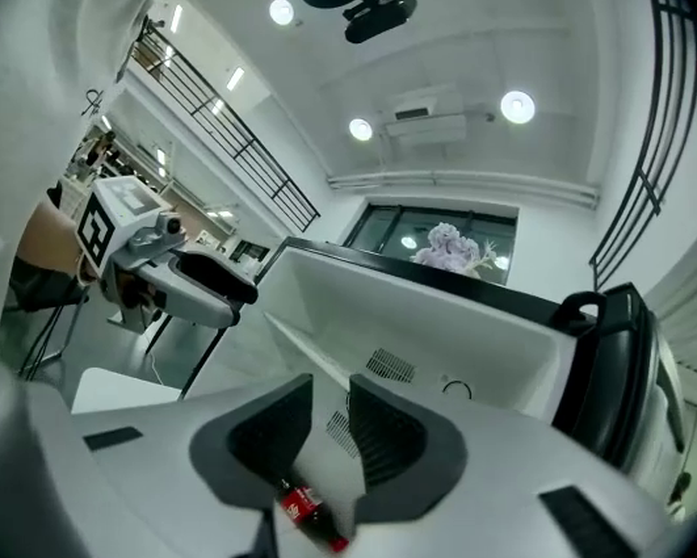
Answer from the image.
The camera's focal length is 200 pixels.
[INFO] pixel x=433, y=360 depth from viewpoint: 31.9 cm
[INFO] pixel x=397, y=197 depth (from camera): 455.5 cm
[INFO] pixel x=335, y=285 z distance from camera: 32.0 cm
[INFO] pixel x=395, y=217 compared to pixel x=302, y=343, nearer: pixel x=302, y=343
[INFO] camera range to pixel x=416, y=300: 19.3 cm
